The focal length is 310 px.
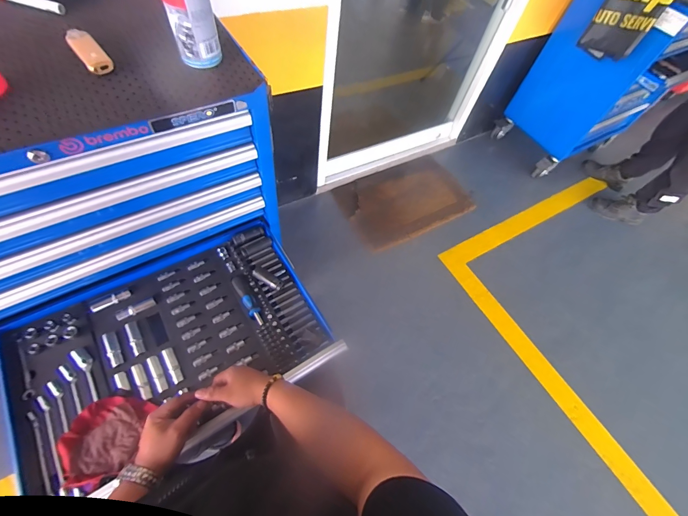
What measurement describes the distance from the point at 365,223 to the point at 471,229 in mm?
565

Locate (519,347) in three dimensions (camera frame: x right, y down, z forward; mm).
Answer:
(808, 412, 1427)

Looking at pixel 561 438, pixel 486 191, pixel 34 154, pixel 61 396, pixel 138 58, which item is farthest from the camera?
pixel 486 191

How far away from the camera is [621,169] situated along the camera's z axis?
181.9 centimetres

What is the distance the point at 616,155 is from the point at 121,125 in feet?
8.09

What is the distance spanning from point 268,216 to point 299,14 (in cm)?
61.1

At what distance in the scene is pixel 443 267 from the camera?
155.8 centimetres

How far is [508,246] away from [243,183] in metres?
1.40

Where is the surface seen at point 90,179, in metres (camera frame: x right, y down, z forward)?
(-0.422, -0.130, 0.517)

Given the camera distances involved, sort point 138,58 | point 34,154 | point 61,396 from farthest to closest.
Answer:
point 61,396, point 138,58, point 34,154

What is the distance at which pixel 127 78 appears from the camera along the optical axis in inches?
19.15

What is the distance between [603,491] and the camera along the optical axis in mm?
1135

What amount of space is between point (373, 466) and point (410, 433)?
0.80 metres

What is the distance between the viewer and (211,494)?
0.31 metres

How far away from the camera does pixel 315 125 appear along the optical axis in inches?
51.99

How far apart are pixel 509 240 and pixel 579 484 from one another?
3.378ft

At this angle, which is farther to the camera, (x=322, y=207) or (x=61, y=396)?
(x=322, y=207)

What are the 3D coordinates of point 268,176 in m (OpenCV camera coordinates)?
(-0.171, -0.186, 0.707)

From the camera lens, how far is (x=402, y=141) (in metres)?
1.76

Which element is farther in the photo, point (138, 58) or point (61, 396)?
point (61, 396)

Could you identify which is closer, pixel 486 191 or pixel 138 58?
pixel 138 58

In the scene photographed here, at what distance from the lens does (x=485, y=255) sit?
1592 millimetres

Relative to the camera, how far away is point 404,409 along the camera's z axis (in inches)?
44.64
